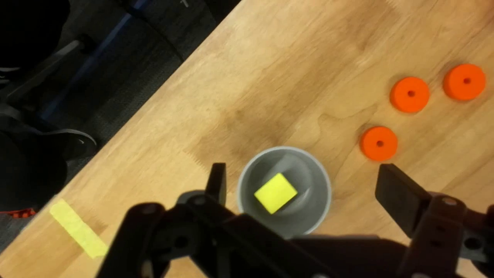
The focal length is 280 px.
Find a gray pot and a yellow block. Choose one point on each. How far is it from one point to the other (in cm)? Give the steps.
Gray pot: pixel (308, 200), depth ≈ 29.9 cm
Yellow block: pixel (275, 193), depth ≈ 28.6 cm
Offset in the image plane ≈ 3.8 cm
Depth offset = 29.9 - 28.6 = 1.3 cm
Distance = √(offset in the image plane² + depth offset²) = √(3.8² + 1.3²) = 4.0 cm
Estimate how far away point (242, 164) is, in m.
0.322
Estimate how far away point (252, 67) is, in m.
0.319
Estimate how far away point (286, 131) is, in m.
0.317
